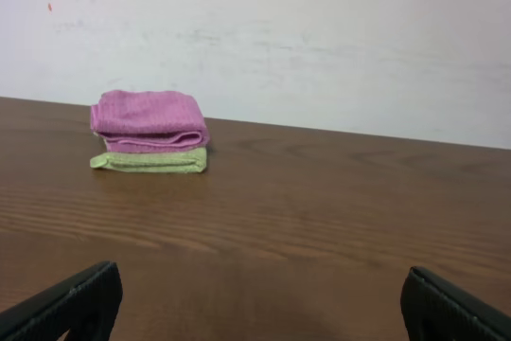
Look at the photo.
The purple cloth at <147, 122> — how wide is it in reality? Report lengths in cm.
15.1 cm.
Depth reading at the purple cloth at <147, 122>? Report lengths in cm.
42.9 cm.
